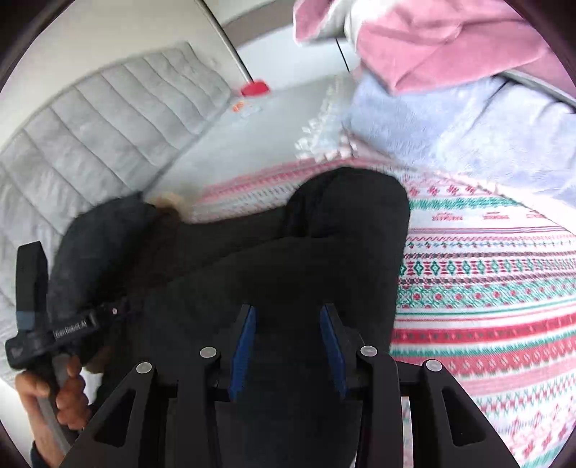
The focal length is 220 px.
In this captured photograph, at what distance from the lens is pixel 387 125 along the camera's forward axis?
0.196m

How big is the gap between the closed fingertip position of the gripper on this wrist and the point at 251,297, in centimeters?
4.1

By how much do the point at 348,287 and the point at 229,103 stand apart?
1250 millimetres

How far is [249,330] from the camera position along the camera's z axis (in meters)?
0.102

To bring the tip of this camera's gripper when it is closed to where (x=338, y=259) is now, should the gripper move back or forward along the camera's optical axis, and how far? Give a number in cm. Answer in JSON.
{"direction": "forward", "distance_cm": 2.9}

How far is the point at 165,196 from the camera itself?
0.394 meters

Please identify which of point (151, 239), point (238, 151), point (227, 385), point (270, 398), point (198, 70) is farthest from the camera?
point (198, 70)

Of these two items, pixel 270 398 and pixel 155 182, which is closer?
pixel 270 398

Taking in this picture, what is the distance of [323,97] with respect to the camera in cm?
61.5

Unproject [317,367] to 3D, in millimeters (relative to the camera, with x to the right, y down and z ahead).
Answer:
(16, 67, 114)

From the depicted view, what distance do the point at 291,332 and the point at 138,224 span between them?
13.01 inches

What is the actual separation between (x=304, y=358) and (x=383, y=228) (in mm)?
123

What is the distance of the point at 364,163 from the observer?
303mm

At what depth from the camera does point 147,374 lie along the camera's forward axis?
0.058m

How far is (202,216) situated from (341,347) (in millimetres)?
430

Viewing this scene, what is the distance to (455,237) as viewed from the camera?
19.0cm

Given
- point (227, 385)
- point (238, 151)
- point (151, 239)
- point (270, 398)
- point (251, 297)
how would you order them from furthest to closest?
point (238, 151), point (151, 239), point (251, 297), point (270, 398), point (227, 385)

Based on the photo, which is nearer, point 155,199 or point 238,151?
point 155,199

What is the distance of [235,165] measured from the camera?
518mm

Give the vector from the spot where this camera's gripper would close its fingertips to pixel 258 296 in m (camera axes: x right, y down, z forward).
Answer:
(-0.024, -0.003, 0.028)

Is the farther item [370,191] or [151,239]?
[151,239]

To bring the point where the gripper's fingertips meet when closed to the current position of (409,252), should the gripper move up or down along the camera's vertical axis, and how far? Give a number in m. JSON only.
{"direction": "up", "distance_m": 0.034}

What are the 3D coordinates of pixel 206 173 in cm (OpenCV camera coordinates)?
(-23.2, -21.4, 56.2)

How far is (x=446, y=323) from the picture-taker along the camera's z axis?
0.504 ft

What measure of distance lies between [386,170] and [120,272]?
449 millimetres

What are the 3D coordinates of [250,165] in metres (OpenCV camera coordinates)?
(-0.091, -0.196, 0.483)

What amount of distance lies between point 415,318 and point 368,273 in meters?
0.076
